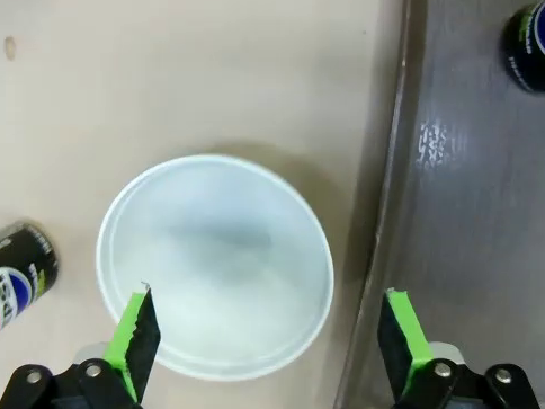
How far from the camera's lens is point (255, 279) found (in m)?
0.234

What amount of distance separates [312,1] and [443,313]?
0.633 feet

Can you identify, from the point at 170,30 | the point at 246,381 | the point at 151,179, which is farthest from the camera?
the point at 246,381

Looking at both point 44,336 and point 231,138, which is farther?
point 44,336

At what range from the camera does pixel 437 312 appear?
22.7 cm

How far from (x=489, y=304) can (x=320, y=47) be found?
0.595 ft

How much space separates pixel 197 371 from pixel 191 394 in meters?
0.082

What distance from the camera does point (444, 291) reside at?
22.3cm

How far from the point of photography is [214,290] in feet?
0.781

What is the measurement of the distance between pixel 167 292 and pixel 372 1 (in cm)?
20.3

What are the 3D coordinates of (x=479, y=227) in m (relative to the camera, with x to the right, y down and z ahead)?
(0.117, 0.014, 0.212)

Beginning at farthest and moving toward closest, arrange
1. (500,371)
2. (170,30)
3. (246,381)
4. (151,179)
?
(246,381) > (170,30) > (151,179) > (500,371)

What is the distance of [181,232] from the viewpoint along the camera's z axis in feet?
0.755

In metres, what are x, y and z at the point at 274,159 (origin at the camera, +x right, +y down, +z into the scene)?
(0.001, -0.024, 0.216)

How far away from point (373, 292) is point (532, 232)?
0.343 feet

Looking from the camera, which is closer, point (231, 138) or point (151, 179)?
point (151, 179)

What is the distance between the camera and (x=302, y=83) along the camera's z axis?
205 millimetres

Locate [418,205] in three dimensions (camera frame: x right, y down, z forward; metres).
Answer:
(0.079, 0.001, 0.212)

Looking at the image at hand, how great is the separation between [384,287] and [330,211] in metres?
0.055

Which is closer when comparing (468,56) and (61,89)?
(468,56)

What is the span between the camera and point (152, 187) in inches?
7.71

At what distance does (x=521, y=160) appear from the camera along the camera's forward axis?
200mm

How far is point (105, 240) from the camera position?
0.186 metres
